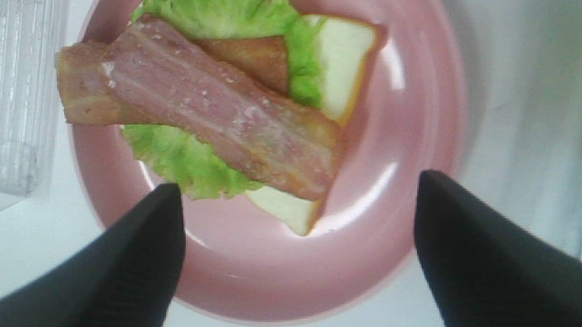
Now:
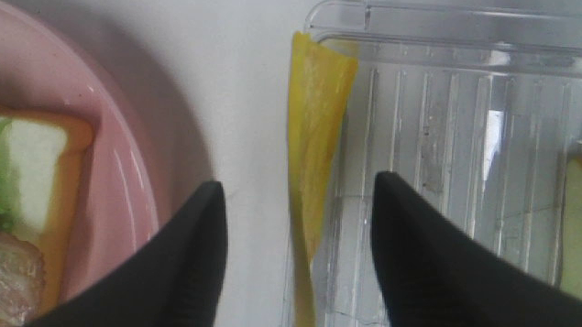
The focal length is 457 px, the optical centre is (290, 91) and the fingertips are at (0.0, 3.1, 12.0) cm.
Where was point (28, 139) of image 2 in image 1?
[340, 36]
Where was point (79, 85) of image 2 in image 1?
out of view
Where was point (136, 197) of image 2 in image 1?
[416, 98]
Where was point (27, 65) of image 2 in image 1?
out of view
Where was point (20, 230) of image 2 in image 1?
[324, 111]
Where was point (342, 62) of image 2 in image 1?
out of view
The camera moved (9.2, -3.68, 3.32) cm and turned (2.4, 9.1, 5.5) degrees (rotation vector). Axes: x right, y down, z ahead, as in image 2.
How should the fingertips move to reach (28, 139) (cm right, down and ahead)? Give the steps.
Same point in image 1: (340, 36)
Lens distortion: small
Corrected for the turn = (340, 36) rotated by (-2.4, -9.1, -5.5) degrees = (263, 54)
Parallax in x = 263 - 28 = 235 px
Pixels from centre = 263 - 290 = -27 px
Depth = (focal length × move right - pixels from centre × move ahead) / parallax = (457 × 9.2 - (-27) × 3.32) / 235 = (4204.4 - (-89.64)) / 235 = 4294.04 / 235 = 18.3 cm
Right of the camera ≈ -10.3 cm
Down from the camera ≈ 1.9 cm
From the fingertips = (right, down, depth) - fingertips = (-10.3, 1.9, 18.3) - (0.0, 3.1, 12.0) = (-10.3, -1.2, 6.3) cm
Between the fingers? no
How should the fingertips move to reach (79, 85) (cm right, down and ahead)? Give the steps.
Same point in image 1: out of view, so can't triangulate
Estimated depth ≈ 19.9 cm
Right of the camera = (x - centre x) × depth / focal length = (79 - 290) × 19.9 / 457 = -9.2 cm
Down from the camera = (y - centre y) × depth / focal length = (85 - 91) × 19.9 / 457 = -0.3 cm
From the fingertips = (right, down, depth) - fingertips = (-9.2, -0.3, 19.9) - (0.0, 3.1, 12.0) = (-9.2, -3.4, 7.9) cm
Between the fingers? no
